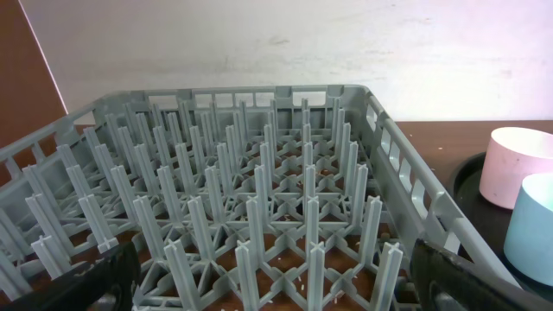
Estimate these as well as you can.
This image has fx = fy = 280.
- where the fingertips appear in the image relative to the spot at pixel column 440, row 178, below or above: below
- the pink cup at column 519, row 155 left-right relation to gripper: right
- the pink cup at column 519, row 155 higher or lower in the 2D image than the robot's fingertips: higher
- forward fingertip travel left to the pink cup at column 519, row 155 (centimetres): 21
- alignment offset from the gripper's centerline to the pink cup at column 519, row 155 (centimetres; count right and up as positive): (27, -6)
